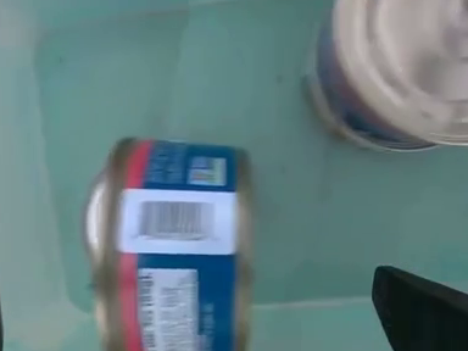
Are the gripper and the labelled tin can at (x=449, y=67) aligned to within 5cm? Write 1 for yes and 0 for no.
0
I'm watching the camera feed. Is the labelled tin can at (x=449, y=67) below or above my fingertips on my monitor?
above
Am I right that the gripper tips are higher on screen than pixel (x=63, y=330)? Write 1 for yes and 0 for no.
1
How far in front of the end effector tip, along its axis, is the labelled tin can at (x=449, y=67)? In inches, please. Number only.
2.1
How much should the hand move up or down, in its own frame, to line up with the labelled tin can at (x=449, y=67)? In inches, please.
up 2.2
